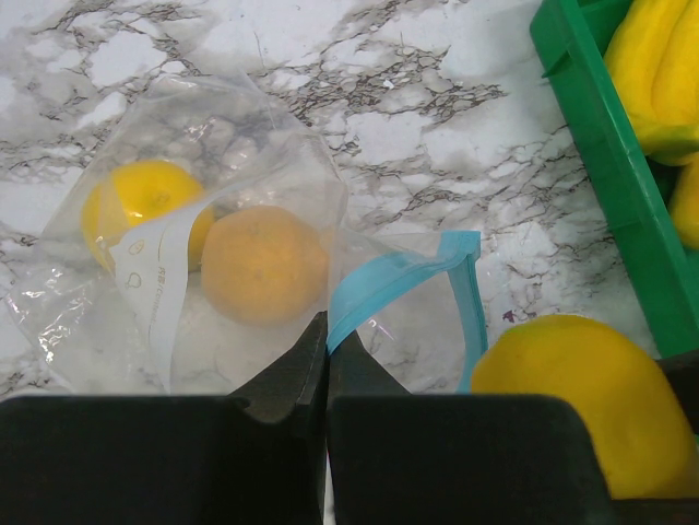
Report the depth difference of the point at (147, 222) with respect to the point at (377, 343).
-6.1 cm

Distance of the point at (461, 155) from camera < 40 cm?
yes

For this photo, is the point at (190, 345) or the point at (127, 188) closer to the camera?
the point at (127, 188)

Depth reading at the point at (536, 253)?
31.7 cm

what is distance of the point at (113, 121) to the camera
31.8 cm

